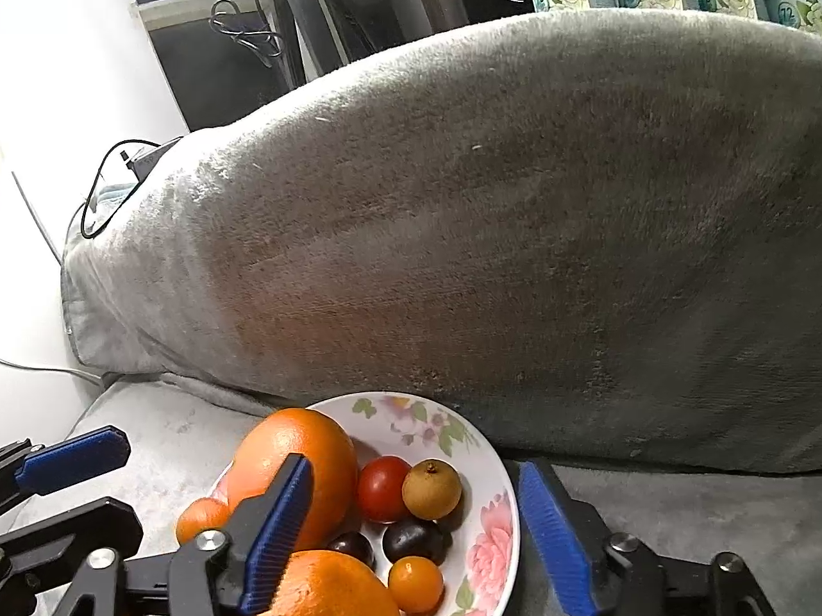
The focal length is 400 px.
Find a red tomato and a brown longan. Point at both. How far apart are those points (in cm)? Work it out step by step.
Red tomato: at (383, 488), depth ≈ 18.0 cm
Brown longan: at (431, 488), depth ≈ 16.2 cm
Offset across the image ≈ 2.3 cm
Depth offset = 18.0 - 16.2 = 1.8 cm
Distance = √(offset across the image² + depth offset²) = √(2.3² + 1.8²) = 2.9 cm
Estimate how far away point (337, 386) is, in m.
0.230
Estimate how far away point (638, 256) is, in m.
0.109
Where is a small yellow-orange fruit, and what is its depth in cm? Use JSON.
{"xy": [417, 584], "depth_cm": 14.0}
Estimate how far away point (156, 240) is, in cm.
20.0
